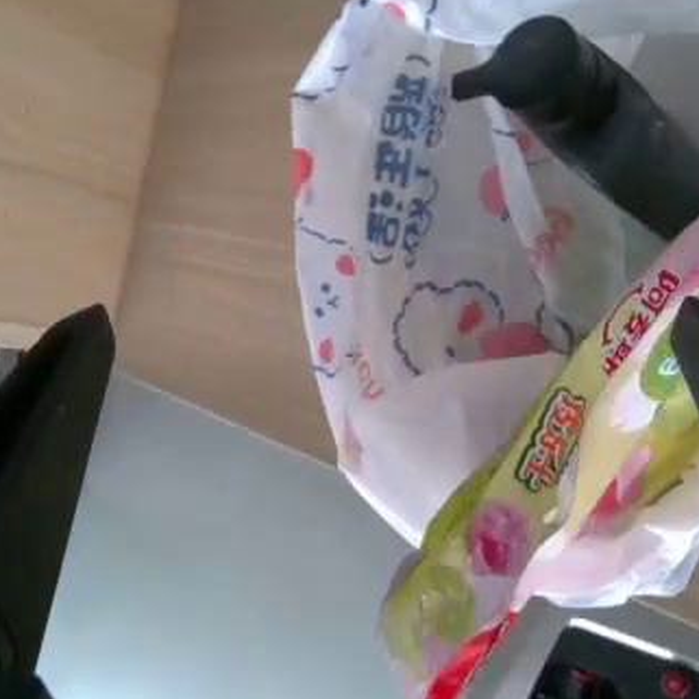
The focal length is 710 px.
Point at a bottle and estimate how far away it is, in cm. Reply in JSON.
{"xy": [608, 125], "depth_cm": 25.1}
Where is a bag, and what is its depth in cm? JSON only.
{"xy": [366, 214], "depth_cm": 40.0}
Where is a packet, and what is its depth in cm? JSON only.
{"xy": [597, 430], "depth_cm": 19.6}
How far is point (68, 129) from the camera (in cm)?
54.9
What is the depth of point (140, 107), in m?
0.586
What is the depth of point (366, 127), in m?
0.384
